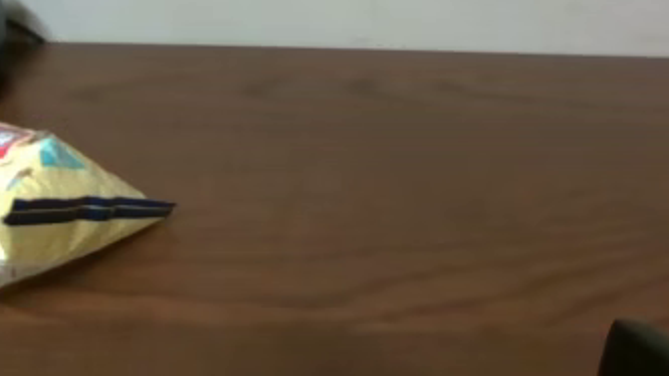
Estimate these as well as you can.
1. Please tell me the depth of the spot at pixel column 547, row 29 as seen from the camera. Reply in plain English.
The spot at pixel column 547, row 29 sits 62 cm from the camera.
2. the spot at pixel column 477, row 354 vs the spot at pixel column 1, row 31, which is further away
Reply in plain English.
Of the pair the spot at pixel column 477, row 354 and the spot at pixel column 1, row 31, the one farther out is the spot at pixel column 1, row 31.
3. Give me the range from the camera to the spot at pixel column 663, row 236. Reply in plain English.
The estimated depth of the spot at pixel column 663, row 236 from the camera is 41 cm.
